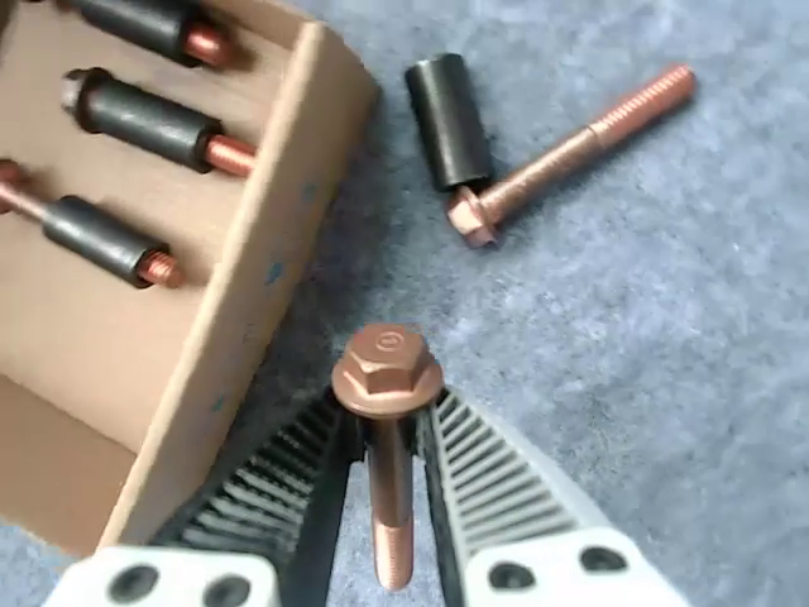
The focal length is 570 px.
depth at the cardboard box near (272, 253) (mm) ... 151
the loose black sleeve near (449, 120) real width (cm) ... 1.7
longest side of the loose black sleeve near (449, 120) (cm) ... 3.5
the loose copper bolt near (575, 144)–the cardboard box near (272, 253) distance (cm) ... 8.8
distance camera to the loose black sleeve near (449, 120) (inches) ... 6.2
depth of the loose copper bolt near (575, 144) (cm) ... 15.7
